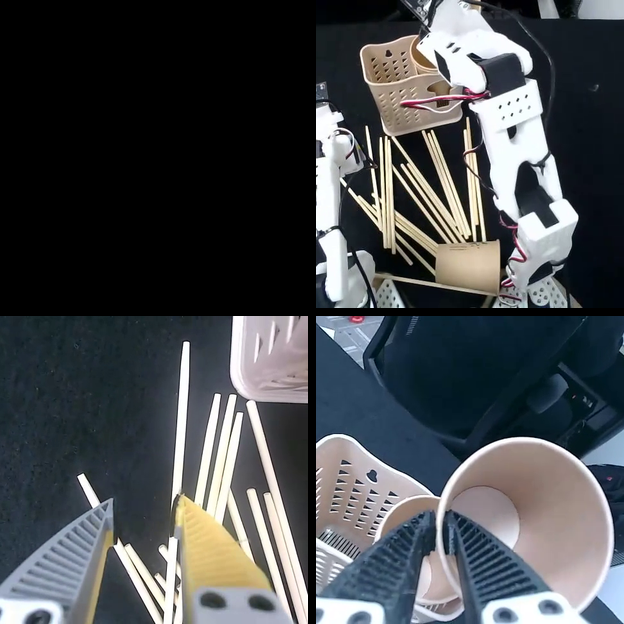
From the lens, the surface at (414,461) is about four hundred fourteen millimetres away.
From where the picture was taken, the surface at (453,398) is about seven hundred seventeen millimetres away.
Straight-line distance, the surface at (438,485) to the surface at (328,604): three hundred forty millimetres.
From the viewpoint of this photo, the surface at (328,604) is seventy-three millimetres away.
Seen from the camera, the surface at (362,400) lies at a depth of four hundred twenty-five millimetres.
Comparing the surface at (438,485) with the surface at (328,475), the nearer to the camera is the surface at (328,475).
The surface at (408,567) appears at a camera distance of ninety-three millimetres.
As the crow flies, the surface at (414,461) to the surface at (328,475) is one hundred sixty-four millimetres.
